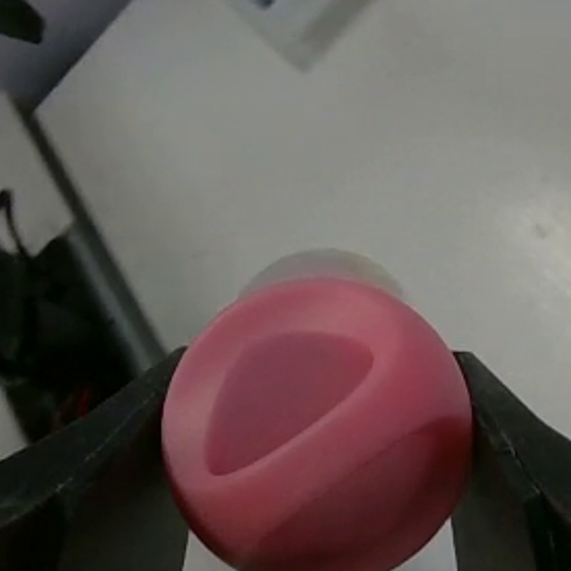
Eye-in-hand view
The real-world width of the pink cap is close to 3.9 cm.
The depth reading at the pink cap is 9.8 cm.
